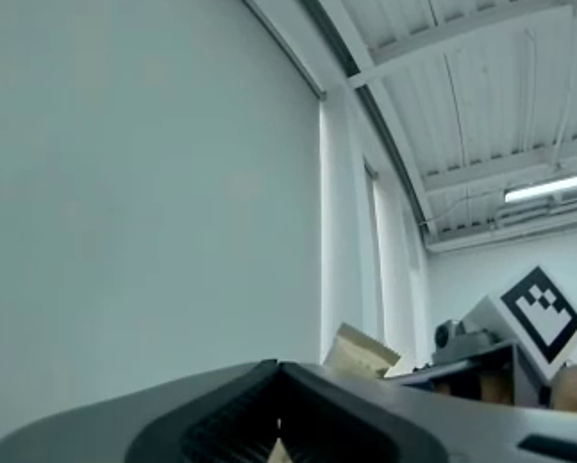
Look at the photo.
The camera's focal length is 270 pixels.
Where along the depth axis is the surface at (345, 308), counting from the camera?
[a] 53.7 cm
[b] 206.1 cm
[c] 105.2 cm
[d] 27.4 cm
[c]
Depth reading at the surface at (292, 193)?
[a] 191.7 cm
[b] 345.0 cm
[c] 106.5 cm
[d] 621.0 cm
[c]
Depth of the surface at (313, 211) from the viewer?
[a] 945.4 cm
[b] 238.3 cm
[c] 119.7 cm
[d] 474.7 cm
[c]
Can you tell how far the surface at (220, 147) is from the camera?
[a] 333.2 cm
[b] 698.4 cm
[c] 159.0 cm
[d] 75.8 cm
[d]
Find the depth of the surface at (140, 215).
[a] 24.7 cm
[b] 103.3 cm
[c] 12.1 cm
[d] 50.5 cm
[d]
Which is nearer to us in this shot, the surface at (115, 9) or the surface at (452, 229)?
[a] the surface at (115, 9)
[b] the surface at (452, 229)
[a]
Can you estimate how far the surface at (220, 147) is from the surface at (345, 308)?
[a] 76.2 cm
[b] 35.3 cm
[a]
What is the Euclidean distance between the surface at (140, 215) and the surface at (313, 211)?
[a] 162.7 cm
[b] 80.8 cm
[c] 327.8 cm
[b]
